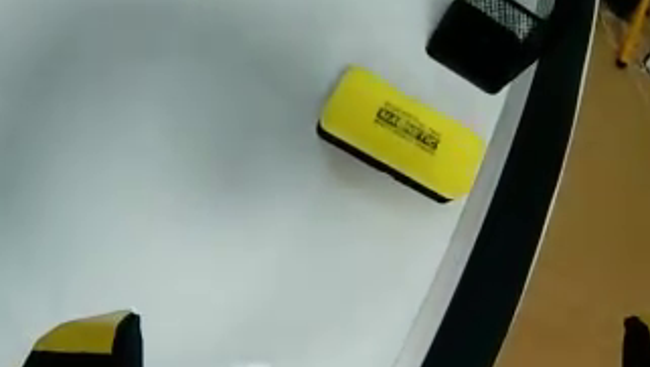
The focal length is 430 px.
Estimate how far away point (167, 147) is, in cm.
25.8
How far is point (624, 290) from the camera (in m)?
1.236
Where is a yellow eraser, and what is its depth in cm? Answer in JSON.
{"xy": [375, 122], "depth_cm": 27.9}
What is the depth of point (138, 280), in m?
0.224
